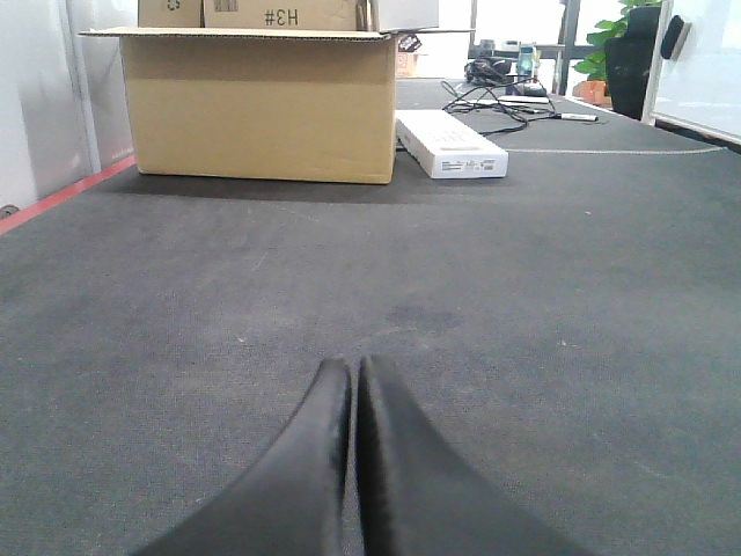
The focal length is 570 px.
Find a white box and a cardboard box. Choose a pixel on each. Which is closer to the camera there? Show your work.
White box: at (452, 144), depth ~ 110.4 cm
Cardboard box: at (261, 104), depth ~ 95.9 cm
Depths: 95.9 < 110.4
Answer: cardboard box
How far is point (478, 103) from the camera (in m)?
1.919
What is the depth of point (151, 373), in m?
0.446
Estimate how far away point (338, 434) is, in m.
0.089
